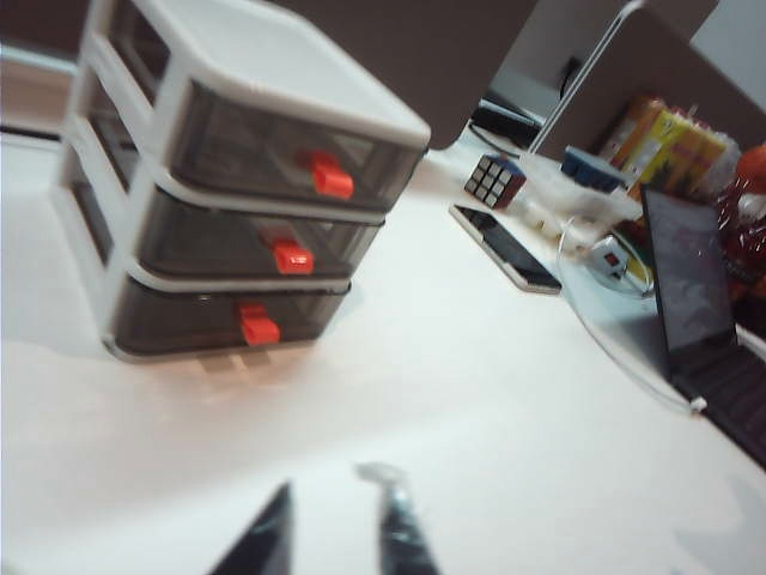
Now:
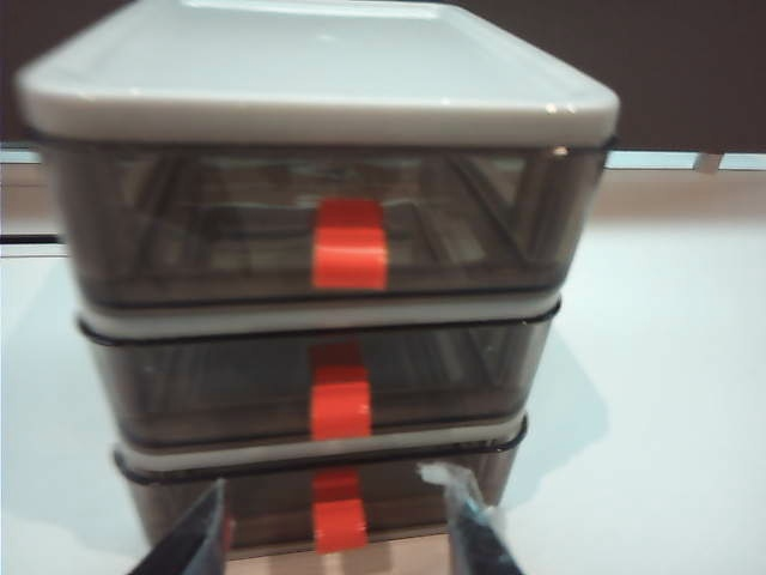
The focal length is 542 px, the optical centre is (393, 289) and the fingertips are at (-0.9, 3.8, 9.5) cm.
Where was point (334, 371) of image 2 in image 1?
[282, 241]
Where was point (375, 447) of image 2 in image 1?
[286, 287]
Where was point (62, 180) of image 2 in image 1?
[184, 109]
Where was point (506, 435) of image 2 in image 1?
[344, 287]
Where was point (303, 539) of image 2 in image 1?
[219, 347]
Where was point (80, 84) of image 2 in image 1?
[220, 63]
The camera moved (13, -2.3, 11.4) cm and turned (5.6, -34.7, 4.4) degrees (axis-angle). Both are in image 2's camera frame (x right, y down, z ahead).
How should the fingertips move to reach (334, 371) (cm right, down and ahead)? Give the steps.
In image 1: (282, 241)
Lens distortion: small
Corrected for the turn = (282, 241) rotated by (-5.6, 34.7, -4.4) degrees = (623, 290)
Parallax in x = 623 - 334 = 289 px
Pixels from centre = 623 - 393 = 230 px
Depth = (focal length * move right - pixels from centre * move ahead) / parallax = (542 * 13 - 230 * 11.4) / 289 = (7046 - 2622) / 289 = 4424 / 289 = 15.3 cm
Right of the camera = (x - centre x) * depth / focal length = (334 - 393) * 15.3 / 542 = -1.7 cm
Down from the camera = (y - centre y) * depth / focal length = (371 - 289) * 15.3 / 542 = 2.3 cm
Offset = (right, down, depth) - fingertips = (-1.7, 2.3, 15.3) - (-0.9, 3.8, 9.5) = (-0.8, -1.5, 5.8) cm
Between the fingers? no
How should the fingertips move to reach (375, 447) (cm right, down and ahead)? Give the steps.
In image 1: (286, 287)
Lens distortion: small
Corrected for the turn = (286, 287) rotated by (-5.6, 34.7, -4.4) degrees = (632, 339)
Parallax in x = 632 - 375 = 257 px
Pixels from centre = 632 - 393 = 239 px
Depth = (focal length * move right - pixels from centre * move ahead) / parallax = (542 * 13 - 239 * 11.4) / 257 = (7046 - 2724.6) / 257 = 4321.4 / 257 = 16.8 cm
Right of the camera = (x - centre x) * depth / focal length = (375 - 393) * 16.8 / 542 = -0.6 cm
Down from the camera = (y - centre y) * depth / focal length = (447 - 289) * 16.8 / 542 = 4.9 cm
Offset = (right, down, depth) - fingertips = (-0.6, 4.9, 16.8) - (-0.9, 3.8, 9.5) = (0.3, 1.1, 7.3) cm
Between the fingers? no
